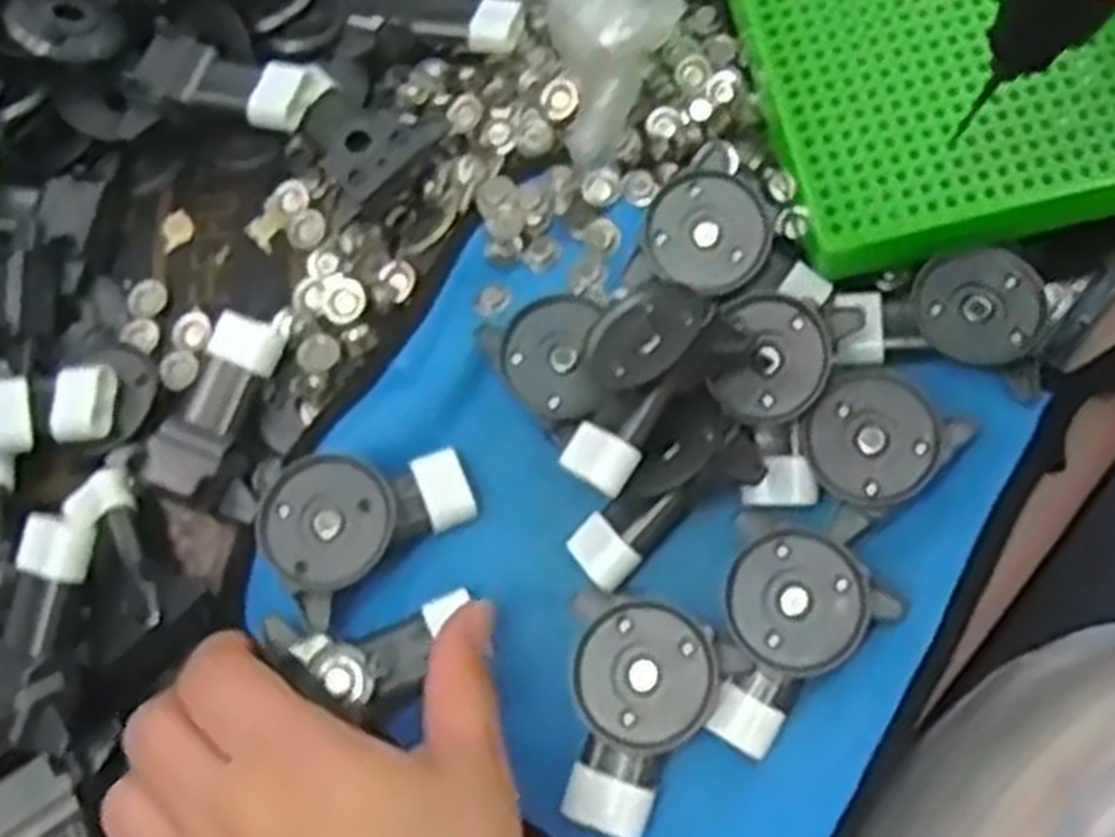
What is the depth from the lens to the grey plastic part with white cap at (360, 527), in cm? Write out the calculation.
Opposite edges: (280, 580), (453, 449)
True size across the view ≈ 7.1 cm
Apparent size = √((453 - 280)² + (580 - 449)²) = 217 px
Focal length ≈ 1200 px
Distance = focal length × true size / apparent size = 1200 × 7.1 / 217 = 39.3 cm
